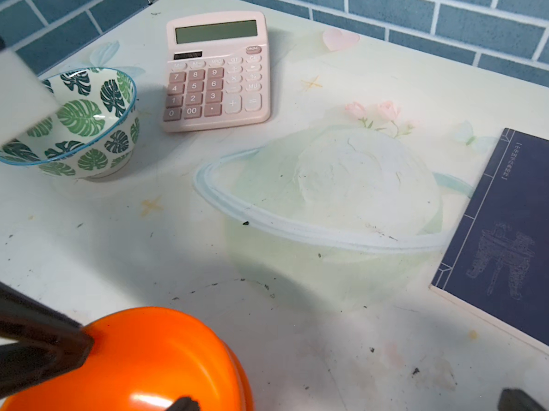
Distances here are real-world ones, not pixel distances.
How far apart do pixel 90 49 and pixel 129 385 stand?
0.483 meters

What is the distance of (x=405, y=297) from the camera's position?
0.220 metres

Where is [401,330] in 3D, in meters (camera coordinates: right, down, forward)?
(0.092, 0.085, 0.207)

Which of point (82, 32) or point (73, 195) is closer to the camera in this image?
point (73, 195)

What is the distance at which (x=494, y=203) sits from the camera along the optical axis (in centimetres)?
23.7

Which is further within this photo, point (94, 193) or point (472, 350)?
point (94, 193)

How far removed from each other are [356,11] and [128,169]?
0.346 meters

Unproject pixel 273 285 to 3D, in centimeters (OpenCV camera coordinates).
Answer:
(0.1, 6.0, 25.1)

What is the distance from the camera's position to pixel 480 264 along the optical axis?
0.697 feet

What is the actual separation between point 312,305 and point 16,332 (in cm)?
16.1

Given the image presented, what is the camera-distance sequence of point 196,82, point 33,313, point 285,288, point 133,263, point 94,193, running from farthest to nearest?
point 196,82, point 94,193, point 133,263, point 285,288, point 33,313

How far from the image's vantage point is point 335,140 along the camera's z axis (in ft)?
1.066

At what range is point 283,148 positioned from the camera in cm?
33.3

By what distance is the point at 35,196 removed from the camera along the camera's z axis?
0.366 meters

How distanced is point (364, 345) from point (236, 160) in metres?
0.212

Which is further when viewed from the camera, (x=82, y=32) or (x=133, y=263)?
(x=82, y=32)

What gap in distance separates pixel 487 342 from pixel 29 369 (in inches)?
9.66

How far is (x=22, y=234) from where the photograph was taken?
0.341 m

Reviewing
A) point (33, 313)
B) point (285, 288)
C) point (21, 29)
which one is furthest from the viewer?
point (21, 29)

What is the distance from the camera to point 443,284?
211mm

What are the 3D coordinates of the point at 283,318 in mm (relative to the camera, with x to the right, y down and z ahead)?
(9, 80, 234)

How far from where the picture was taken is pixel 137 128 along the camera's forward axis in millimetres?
347

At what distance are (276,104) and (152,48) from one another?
0.232 m
